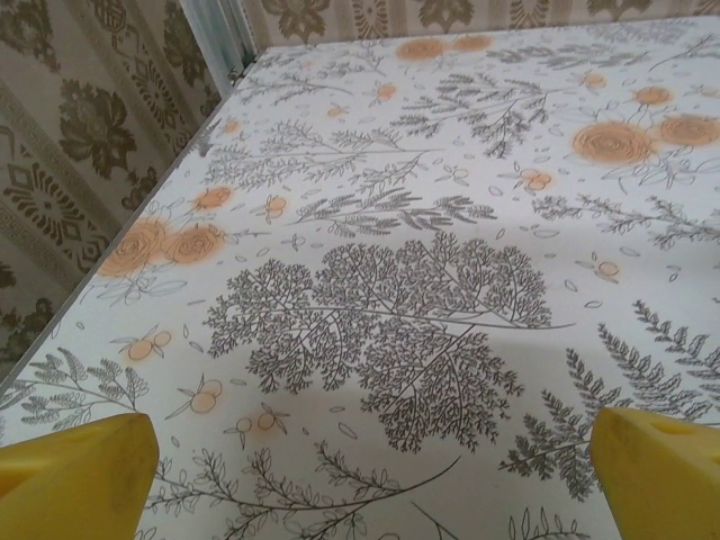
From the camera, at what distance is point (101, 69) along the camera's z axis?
32.3cm

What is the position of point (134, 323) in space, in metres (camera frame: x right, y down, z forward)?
(-0.114, 0.026, 0.217)

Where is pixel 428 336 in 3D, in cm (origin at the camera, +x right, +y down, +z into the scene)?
(2.7, 2.8, 18.4)

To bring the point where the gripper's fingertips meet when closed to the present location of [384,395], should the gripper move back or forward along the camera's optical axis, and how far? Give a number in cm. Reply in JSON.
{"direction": "forward", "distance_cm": 7.7}

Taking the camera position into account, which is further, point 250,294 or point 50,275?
point 50,275

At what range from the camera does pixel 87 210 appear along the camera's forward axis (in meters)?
0.319

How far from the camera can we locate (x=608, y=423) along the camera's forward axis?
8.8cm

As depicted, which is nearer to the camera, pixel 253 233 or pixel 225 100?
pixel 253 233

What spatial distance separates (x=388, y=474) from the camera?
15.2cm

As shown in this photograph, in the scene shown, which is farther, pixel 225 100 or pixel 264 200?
pixel 225 100

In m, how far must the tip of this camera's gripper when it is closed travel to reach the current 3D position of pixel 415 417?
0.075

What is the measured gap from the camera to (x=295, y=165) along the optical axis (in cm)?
28.0

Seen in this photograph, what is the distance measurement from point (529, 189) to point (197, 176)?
209mm

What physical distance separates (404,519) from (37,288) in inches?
11.01

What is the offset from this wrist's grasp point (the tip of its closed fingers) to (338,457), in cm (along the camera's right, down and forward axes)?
(-1.1, 3.3, 6.5)

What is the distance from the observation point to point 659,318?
0.172 meters

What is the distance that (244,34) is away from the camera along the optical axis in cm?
44.0

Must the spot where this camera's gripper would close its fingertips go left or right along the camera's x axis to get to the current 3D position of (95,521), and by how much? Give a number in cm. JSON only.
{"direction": "left", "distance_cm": 4.8}

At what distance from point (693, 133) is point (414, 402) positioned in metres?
0.216

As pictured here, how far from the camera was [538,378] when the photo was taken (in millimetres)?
165

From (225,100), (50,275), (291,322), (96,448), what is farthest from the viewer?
(225,100)

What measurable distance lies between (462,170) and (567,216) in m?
0.064

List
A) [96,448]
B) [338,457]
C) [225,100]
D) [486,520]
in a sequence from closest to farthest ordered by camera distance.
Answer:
1. [96,448]
2. [486,520]
3. [338,457]
4. [225,100]

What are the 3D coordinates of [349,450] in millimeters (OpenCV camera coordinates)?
(-5, 66, 160)

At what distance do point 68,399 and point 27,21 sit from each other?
0.239 meters

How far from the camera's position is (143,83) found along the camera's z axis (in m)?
0.362

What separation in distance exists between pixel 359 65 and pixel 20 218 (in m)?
0.264
